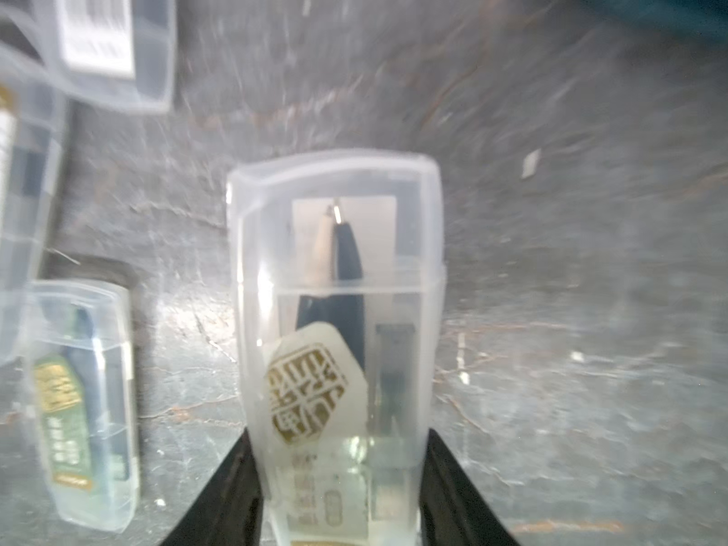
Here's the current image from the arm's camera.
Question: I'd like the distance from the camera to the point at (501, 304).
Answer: That's 0.138 metres.

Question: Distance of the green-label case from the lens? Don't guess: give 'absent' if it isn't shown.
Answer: Depth: 0.133 metres.

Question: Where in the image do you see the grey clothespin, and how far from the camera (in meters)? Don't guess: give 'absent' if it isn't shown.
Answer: absent

